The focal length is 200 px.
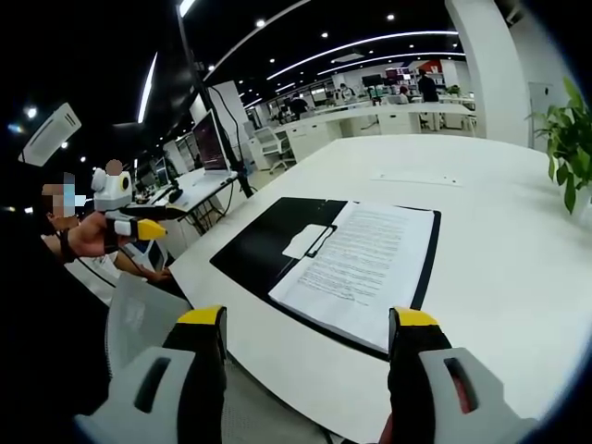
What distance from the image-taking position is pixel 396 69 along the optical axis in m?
3.26

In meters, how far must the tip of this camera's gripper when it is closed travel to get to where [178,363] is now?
0.09

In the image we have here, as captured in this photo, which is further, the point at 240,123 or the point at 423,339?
the point at 240,123

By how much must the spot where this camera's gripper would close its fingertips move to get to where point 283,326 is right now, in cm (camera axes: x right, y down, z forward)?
(-3.4, 9.1, 14.6)

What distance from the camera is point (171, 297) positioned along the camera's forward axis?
0.35 m

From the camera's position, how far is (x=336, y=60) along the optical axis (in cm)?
431.3

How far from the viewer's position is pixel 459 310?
0.609 ft

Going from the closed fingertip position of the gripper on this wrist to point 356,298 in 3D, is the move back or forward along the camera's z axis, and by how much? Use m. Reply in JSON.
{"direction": "forward", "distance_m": 0.135}

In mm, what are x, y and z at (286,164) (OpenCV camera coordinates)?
(-314, -1164, 3531)

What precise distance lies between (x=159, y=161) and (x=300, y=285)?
5.399 feet

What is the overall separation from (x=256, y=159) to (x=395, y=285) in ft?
12.55

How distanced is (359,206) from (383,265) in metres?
0.19

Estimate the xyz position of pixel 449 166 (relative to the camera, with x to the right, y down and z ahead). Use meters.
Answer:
(0.484, -0.200, 0.494)

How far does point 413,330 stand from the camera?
10.1 cm

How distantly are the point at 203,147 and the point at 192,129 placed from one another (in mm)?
142

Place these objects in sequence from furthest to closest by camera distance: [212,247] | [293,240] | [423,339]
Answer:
1. [212,247]
2. [293,240]
3. [423,339]

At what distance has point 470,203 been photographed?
1.091 feet

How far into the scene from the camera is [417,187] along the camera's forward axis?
1.493 feet

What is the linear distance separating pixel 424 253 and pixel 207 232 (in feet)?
2.14

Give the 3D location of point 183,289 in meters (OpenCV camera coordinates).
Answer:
(-0.307, 0.164, 0.418)

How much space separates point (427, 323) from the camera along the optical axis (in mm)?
104

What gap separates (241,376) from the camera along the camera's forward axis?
21.2cm

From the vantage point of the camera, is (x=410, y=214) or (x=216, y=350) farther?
(x=410, y=214)

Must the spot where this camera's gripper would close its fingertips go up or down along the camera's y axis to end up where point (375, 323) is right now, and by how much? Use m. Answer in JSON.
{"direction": "down", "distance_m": 0.062}

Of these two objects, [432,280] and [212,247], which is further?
[212,247]

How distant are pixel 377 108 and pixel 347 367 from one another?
301.8cm

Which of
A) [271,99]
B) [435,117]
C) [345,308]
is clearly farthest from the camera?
[271,99]
